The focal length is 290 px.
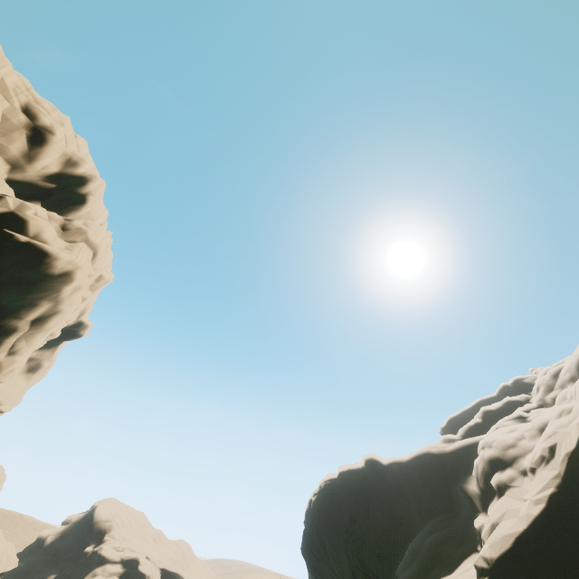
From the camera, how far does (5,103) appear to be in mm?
20094

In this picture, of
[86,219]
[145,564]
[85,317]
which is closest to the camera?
[86,219]

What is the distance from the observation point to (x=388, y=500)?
33.1m

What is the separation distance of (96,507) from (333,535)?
74325mm

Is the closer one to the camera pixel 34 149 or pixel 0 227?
pixel 0 227

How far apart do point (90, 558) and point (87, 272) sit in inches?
2956

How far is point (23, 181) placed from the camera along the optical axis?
76.3 feet

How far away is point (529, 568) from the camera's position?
15055mm

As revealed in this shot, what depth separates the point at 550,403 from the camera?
3016 cm

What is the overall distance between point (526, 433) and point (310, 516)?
92.2 ft

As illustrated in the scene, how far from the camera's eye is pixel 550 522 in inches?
631

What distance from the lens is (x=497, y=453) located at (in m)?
24.5

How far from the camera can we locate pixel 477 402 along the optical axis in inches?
1807

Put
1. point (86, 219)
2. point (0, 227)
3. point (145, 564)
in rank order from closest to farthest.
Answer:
point (0, 227) → point (86, 219) → point (145, 564)

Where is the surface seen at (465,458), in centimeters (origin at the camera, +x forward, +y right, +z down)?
(3009, 1829, 1754)

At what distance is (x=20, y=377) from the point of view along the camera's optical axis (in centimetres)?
3750

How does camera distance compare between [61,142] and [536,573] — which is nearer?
[536,573]

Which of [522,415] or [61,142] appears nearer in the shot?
[61,142]

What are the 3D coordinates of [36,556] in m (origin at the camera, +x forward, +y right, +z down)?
(65.31, -57.05, 60.31)

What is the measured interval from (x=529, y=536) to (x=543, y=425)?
37.5ft

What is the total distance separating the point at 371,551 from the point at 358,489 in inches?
230

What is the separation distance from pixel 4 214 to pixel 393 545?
45468 mm

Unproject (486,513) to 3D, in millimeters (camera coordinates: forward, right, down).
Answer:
(21734, 14773, 16810)
